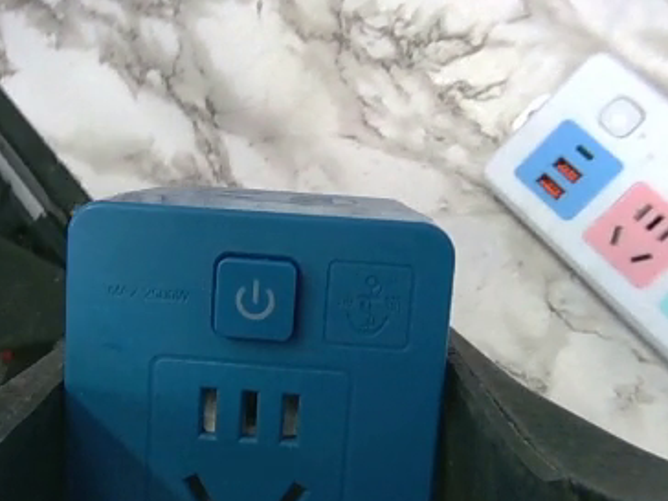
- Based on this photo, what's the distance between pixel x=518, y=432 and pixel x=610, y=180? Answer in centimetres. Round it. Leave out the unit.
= 25
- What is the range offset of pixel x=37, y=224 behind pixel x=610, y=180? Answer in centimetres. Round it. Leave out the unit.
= 18
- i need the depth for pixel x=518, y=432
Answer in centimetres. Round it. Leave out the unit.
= 9
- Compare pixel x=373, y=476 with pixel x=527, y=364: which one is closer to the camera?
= pixel x=373, y=476
